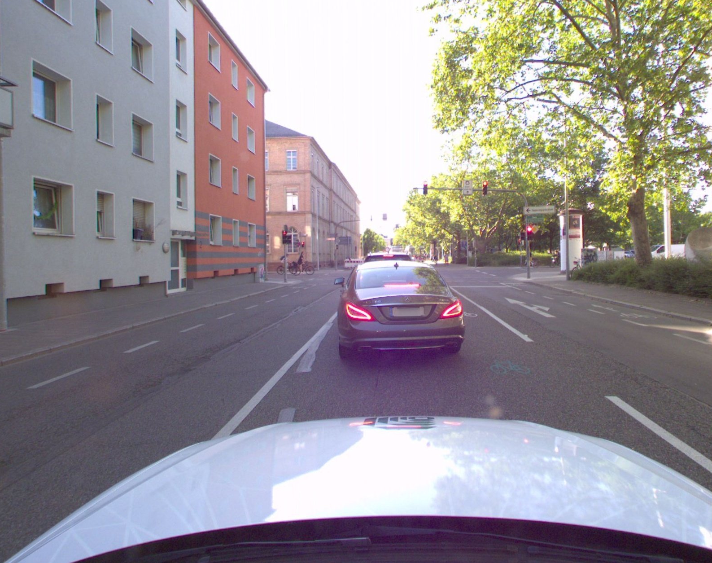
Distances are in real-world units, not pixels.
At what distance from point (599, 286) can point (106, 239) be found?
58.8 ft

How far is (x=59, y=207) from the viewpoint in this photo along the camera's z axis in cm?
1201

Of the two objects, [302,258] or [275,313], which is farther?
[302,258]

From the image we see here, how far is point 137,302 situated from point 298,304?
534 centimetres

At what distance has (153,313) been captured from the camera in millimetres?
12731

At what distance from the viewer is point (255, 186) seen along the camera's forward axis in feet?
86.1

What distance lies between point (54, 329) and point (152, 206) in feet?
21.8

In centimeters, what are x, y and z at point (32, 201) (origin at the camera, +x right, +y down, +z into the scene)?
(-748, -187, 1072)

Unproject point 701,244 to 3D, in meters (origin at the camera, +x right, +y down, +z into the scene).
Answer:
(11.36, -1.19, 13.29)

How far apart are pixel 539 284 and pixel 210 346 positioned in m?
17.2

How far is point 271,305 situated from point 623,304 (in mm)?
11025

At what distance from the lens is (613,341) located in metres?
7.26

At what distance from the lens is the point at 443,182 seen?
47317 mm

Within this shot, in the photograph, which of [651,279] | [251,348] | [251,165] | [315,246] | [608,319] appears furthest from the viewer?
[315,246]

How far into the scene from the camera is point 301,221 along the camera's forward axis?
4502 centimetres

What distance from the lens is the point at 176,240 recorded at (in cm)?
1820

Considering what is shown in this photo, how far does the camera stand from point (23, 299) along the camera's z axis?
35.5 feet

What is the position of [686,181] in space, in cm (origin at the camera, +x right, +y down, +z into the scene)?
(1379, -412, 1678)

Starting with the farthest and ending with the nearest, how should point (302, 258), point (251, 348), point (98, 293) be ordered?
point (302, 258)
point (98, 293)
point (251, 348)

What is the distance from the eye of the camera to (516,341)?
732cm

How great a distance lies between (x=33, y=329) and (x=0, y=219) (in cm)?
238

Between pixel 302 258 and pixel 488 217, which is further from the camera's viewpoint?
pixel 488 217

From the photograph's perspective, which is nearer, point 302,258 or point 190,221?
point 190,221
